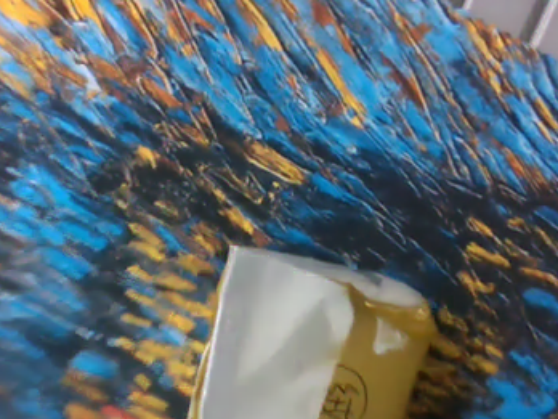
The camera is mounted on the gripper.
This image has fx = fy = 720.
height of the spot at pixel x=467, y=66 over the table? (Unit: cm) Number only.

0

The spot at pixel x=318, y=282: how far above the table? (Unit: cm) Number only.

7

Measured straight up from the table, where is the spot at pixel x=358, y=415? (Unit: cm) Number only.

6

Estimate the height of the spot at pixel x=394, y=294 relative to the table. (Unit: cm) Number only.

5

